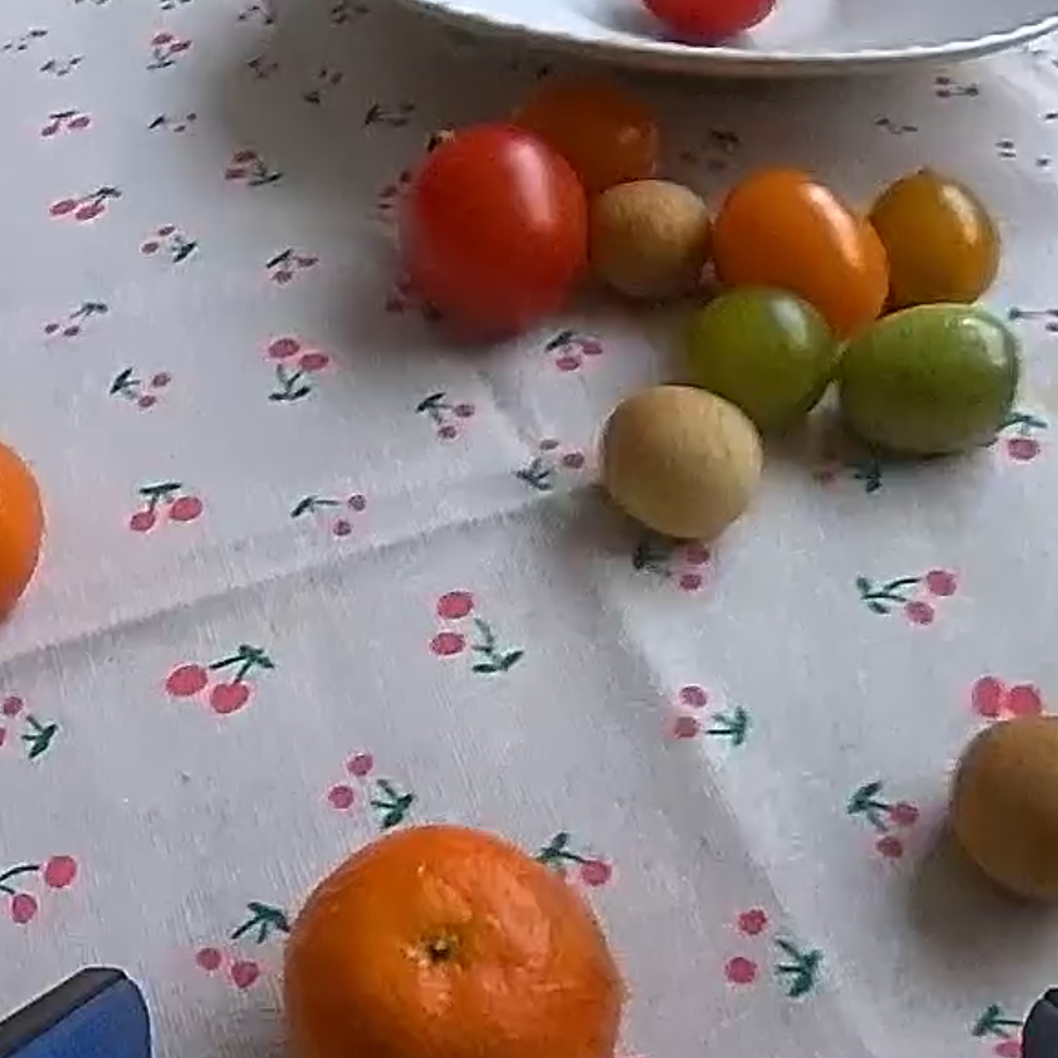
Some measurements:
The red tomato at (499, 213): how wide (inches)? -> About 1.4 in
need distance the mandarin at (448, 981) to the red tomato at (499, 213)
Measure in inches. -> About 6.2 in
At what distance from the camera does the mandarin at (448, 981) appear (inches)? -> About 6.1 in
